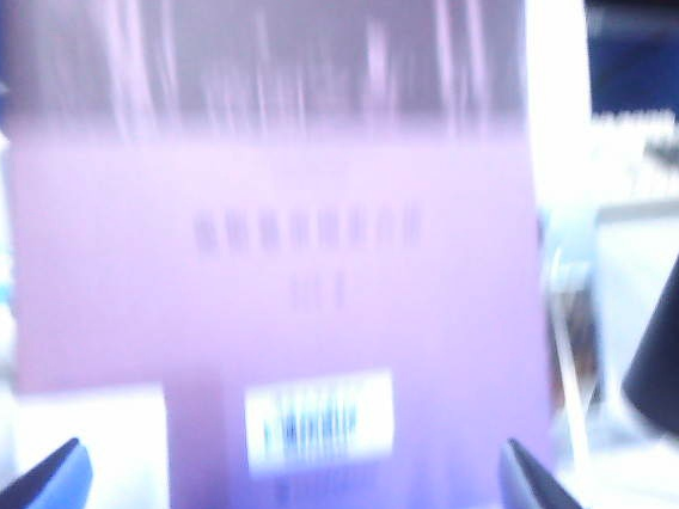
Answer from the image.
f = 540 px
How far is it, along the gripper's heading, from the fingertips to the purple book cover at (275, 241)? A rough figure will do. Answer: 6 cm
The purple book cover at (275, 241) sideways from the fingers: how far? A rough figure will do. Answer: 1 cm left
